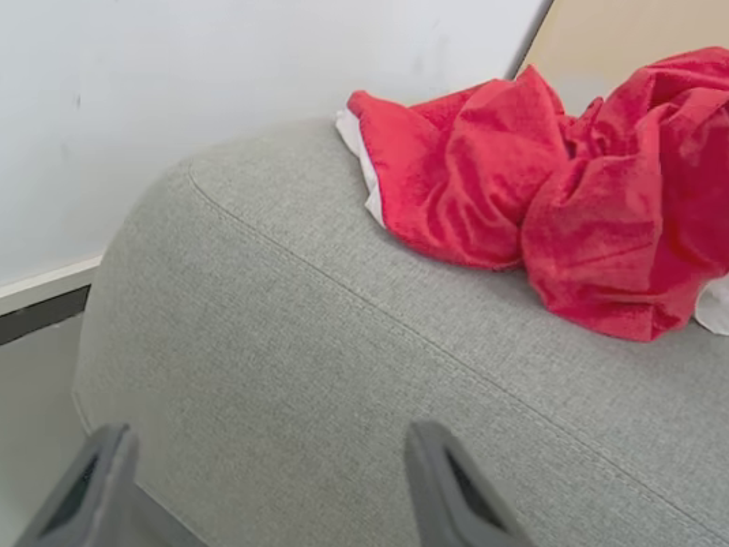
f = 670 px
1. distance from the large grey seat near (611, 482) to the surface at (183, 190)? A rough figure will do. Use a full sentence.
Measured point to point, the large grey seat near (611, 482) and the surface at (183, 190) are 29 cm apart.
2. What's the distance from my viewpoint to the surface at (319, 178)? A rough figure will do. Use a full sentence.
Judging by eye, the surface at (319, 178) is 42 cm from the camera.
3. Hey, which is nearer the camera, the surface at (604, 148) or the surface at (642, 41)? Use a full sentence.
Comparing the surface at (604, 148) and the surface at (642, 41), the smaller distance from the camera belongs to the surface at (604, 148).
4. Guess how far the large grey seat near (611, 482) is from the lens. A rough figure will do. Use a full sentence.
Seen from the camera, the large grey seat near (611, 482) lies at a depth of 33 cm.
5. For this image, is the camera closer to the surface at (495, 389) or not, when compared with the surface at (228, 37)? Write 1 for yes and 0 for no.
1
